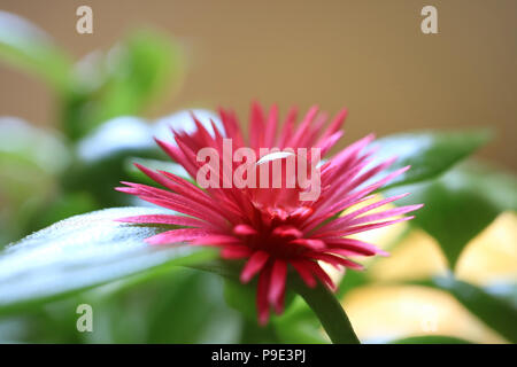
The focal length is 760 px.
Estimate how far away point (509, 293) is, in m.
0.048
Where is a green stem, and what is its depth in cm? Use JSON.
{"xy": [328, 312], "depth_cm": 3.8}
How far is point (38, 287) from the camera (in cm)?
3.5
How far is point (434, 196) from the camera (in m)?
0.050
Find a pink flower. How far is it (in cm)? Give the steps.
Position in the image: (274, 209)
Opposite edges: (117, 188), (416, 209)
Size in pixels = √((416 - 117)² + (209 - 188)²) = 300 px
True size ≈ 1.5 cm
Depth = focal length × true size / size in pixels = 760 × 1.5 / 300 = 3.8 cm
